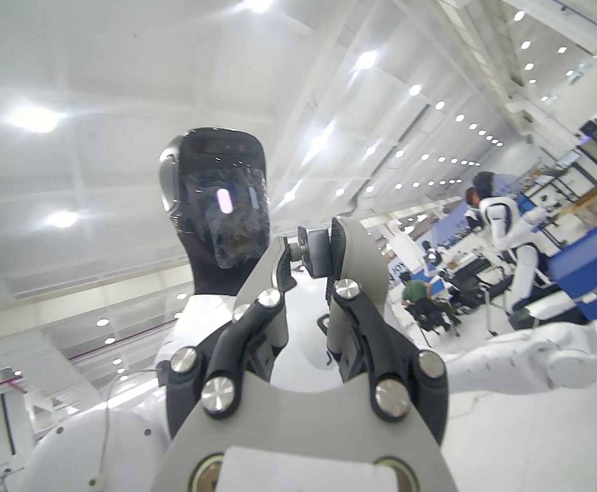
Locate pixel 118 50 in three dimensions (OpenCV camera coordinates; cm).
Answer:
(-181.8, -196.6, 214.6)

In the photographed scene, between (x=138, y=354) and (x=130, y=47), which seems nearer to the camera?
(x=130, y=47)

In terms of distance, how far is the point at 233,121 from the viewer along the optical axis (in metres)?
3.291

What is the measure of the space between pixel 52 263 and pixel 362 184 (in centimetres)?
637.8

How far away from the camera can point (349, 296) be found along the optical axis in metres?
0.087

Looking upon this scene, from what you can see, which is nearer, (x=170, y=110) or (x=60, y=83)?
(x=60, y=83)

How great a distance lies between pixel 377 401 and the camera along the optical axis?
0.187ft

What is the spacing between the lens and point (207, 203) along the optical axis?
339mm

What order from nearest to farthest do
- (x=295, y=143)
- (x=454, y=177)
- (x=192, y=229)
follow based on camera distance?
(x=192, y=229), (x=295, y=143), (x=454, y=177)

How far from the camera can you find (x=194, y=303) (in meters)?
0.349

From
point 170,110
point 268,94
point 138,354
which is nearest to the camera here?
point 170,110

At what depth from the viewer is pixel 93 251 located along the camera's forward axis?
11.646 feet

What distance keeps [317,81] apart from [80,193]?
12.005ft

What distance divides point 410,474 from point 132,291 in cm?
494.9

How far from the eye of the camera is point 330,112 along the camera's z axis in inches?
158.00

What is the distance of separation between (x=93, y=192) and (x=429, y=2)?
18.882 ft

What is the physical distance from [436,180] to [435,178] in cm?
5.5

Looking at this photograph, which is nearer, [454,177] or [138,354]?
[138,354]

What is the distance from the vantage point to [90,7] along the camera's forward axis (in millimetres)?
1813

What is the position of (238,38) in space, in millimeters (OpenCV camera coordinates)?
(-696, -2456, 2598)

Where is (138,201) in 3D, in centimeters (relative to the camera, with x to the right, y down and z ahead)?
(-231.2, -65.6, 338.5)

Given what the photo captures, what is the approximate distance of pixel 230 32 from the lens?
2.517 metres

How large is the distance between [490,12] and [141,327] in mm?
9140
